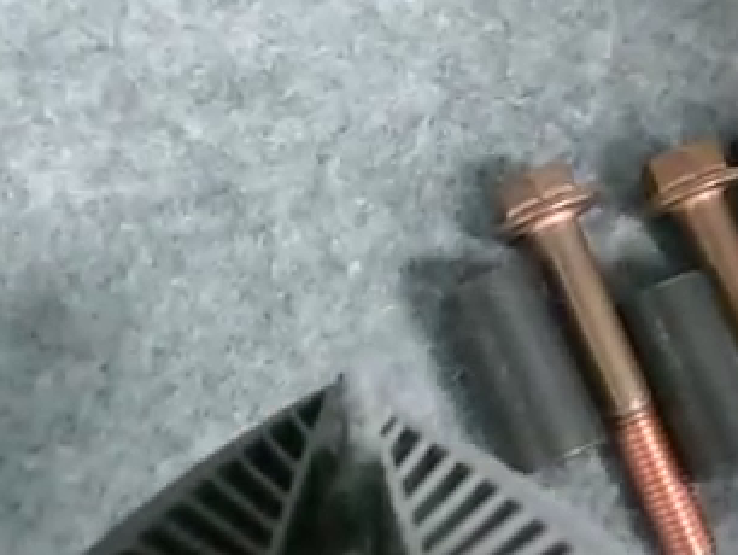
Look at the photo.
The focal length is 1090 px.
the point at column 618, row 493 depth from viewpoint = 18.7 centimetres.
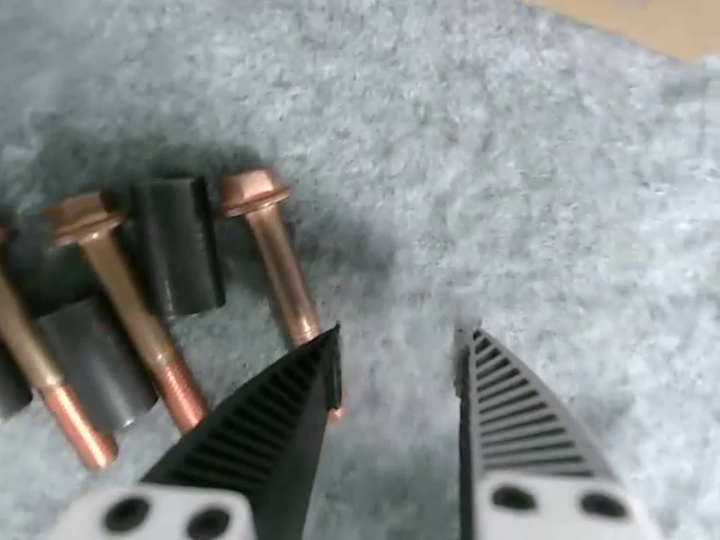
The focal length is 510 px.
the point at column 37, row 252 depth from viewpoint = 12.7 centimetres.
